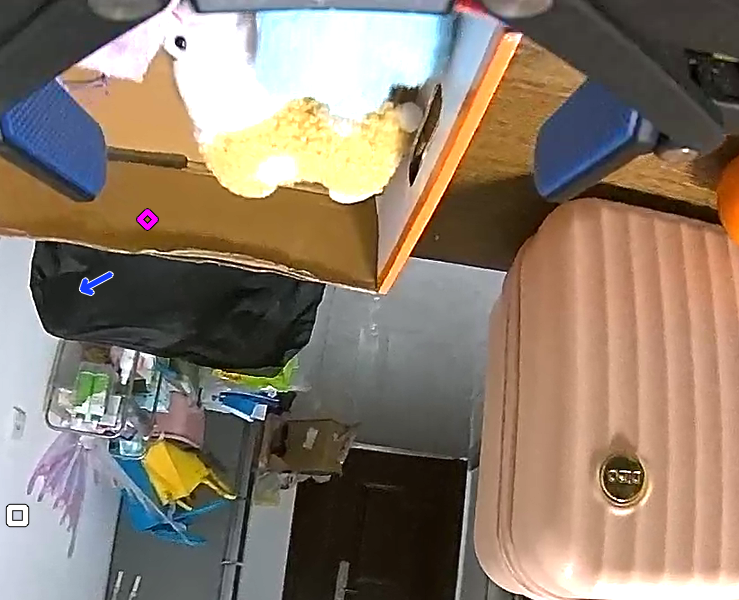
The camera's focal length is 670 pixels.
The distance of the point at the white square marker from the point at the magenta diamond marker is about 64.4 inches.
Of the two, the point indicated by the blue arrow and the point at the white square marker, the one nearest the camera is the point indicated by the blue arrow.
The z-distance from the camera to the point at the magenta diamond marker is 15.5 inches.
